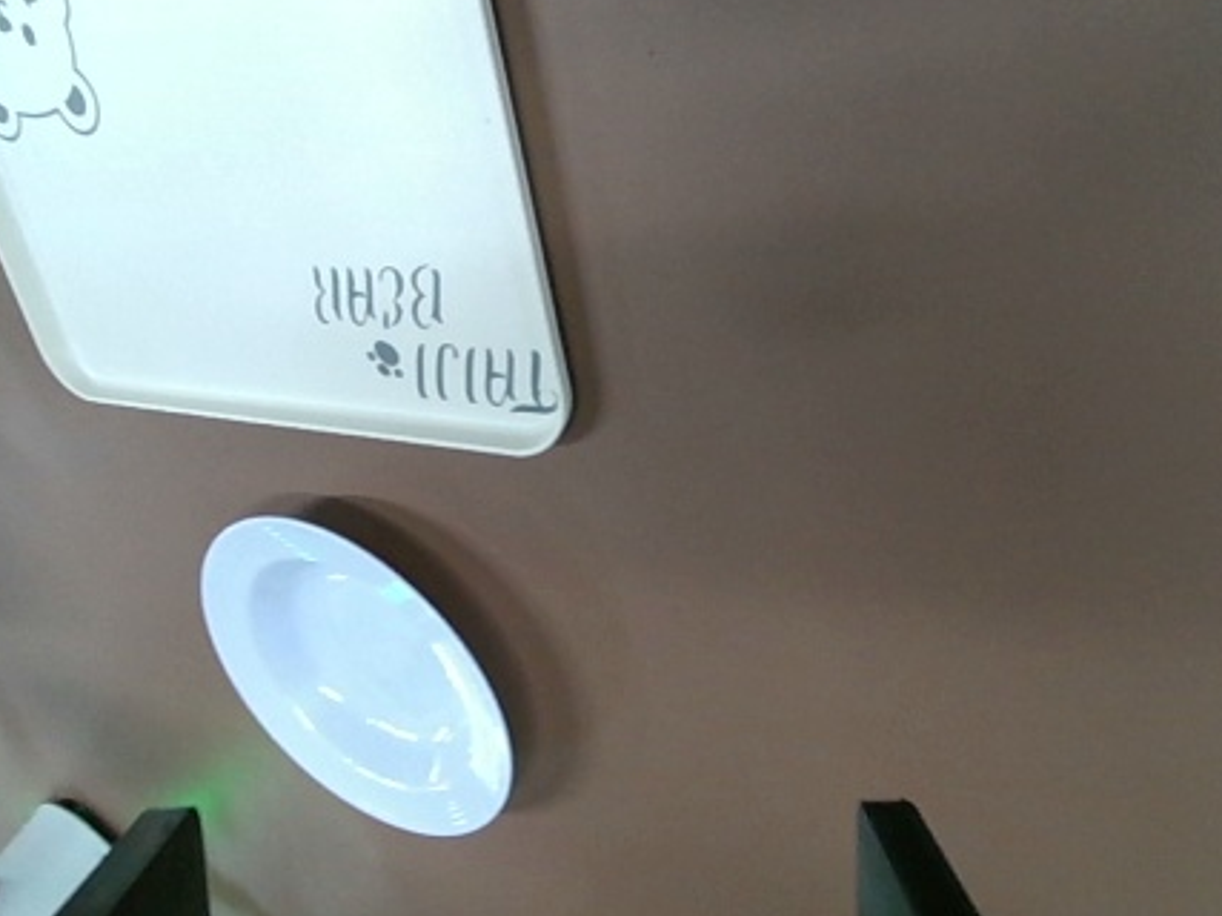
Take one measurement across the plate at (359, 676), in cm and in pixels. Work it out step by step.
Real span: about 21.9 cm
Edge pixels: (217, 538), (496, 817)
Apparent span = sqrt((496 - 217)^2 + (817 - 538)^2) = 395 px
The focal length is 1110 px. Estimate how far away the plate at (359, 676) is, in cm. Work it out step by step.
Depth = focal length * real span / apparent span = 1110 * 21.9 / 395 = 61.5 cm
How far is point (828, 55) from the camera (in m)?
0.357
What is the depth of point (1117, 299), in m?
0.346
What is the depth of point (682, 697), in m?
0.536
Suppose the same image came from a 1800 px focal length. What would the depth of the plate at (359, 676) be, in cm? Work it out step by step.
Depth = focal length * real span / apparent span = 1800 * 21.9 / 395 = 99.8 cm
